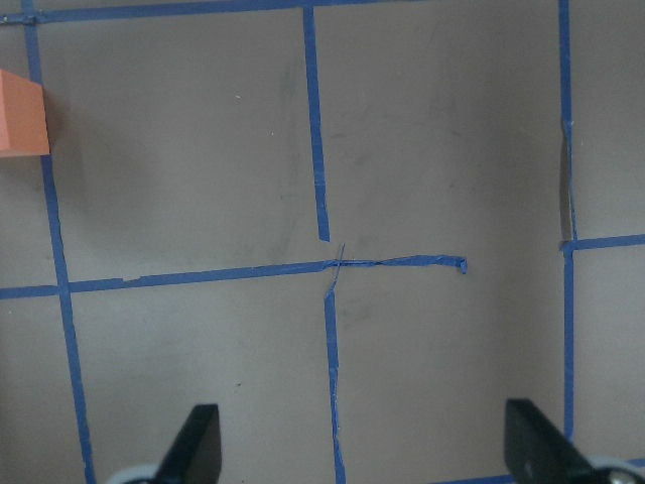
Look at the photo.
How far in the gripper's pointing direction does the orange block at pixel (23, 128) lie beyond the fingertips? Looks like 23.2 centimeters.
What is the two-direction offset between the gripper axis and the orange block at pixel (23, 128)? Move the gripper 26.0 centimeters left and 12.8 centimeters up.
